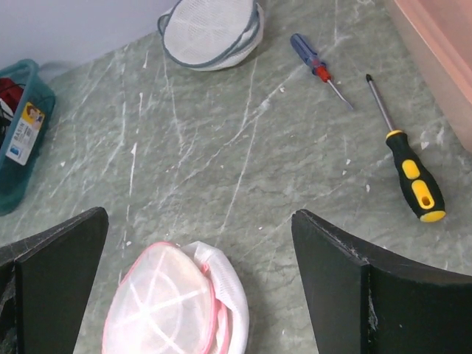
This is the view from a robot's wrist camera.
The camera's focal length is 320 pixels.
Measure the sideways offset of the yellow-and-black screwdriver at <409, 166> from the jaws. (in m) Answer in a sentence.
Measured sideways from the fingers, the position of the yellow-and-black screwdriver at <409, 166> is 0.204 m right.
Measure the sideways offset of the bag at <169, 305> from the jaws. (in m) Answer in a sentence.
Measured sideways from the fingers, the position of the bag at <169, 305> is 0.039 m left.
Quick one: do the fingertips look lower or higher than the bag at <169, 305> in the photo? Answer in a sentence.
The fingertips are higher in the photo.
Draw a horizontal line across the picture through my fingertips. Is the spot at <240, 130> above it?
Yes.
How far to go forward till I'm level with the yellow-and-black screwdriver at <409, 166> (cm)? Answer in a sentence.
The yellow-and-black screwdriver at <409, 166> lies ahead of the gripper tips, along the gripper axis, by 13.2 cm.
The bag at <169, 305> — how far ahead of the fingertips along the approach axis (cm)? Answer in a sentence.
For the fingertips to be even with the bag at <169, 305>, the arm must advance 3.3 cm.
